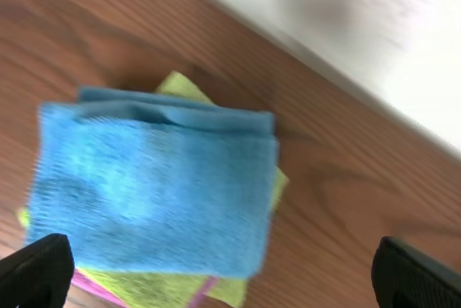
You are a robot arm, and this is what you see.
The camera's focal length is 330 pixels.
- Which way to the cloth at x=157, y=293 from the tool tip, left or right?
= left
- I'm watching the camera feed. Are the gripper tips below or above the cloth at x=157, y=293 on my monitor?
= above
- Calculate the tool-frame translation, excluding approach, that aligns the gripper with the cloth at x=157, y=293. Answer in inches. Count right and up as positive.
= -1.7, -5.3
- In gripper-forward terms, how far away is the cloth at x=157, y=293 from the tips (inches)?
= 3.6
